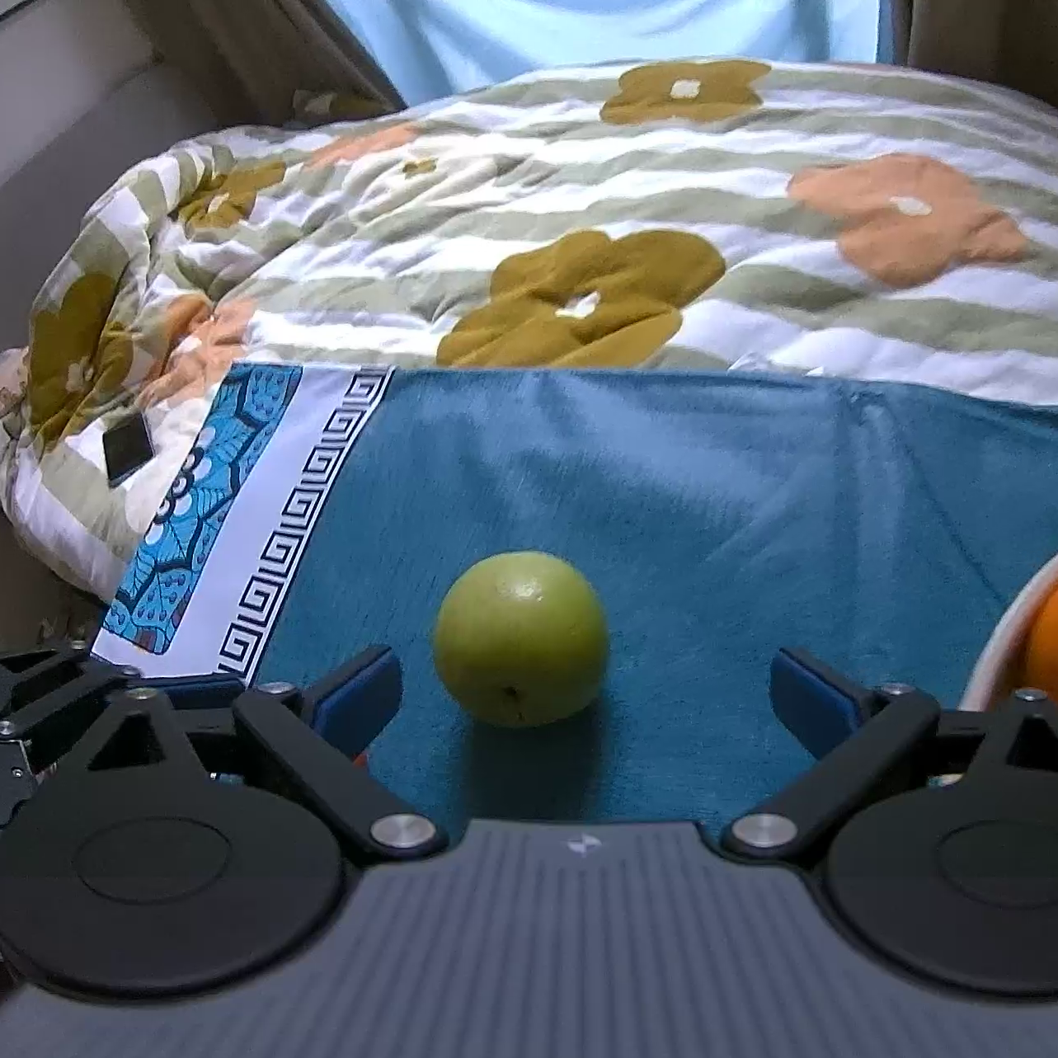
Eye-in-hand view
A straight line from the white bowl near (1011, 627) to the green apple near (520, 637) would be 14.2 cm long.
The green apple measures 5.2 cm across.
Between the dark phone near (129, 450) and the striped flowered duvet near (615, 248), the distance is 68.2 cm.
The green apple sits 16.8 cm from the camera.
